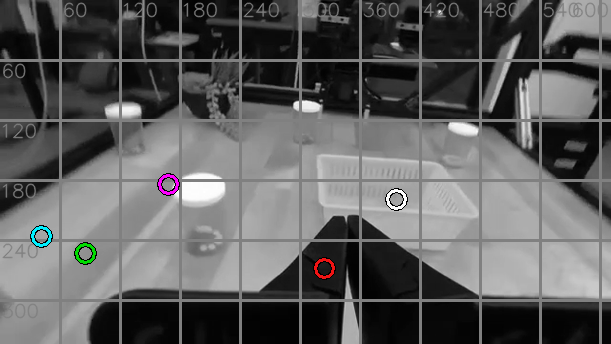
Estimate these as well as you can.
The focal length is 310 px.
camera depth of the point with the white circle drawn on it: 396 mm
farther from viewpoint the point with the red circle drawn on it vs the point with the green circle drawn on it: the point with the green circle drawn on it
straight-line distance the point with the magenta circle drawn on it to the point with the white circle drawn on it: 294 mm
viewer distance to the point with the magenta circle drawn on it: 398 mm
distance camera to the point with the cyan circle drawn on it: 294 mm
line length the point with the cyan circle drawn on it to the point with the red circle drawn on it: 347 mm
